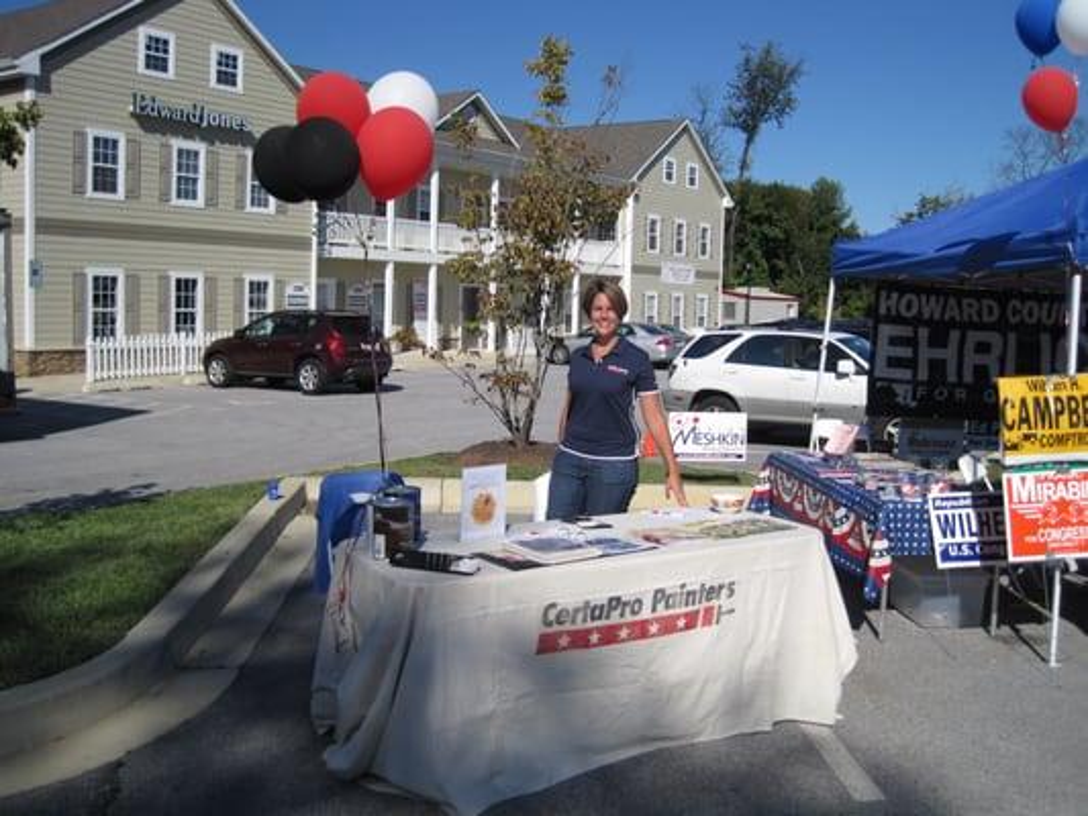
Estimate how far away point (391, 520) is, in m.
4.559
